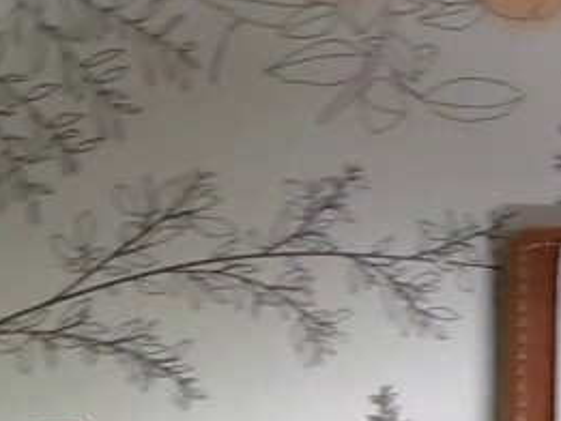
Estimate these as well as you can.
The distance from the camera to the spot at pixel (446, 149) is 6 inches.
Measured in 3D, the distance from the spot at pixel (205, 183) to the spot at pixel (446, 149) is 2 inches.
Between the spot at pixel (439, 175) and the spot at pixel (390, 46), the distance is 1 inch.
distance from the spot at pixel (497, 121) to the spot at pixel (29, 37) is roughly 3 inches
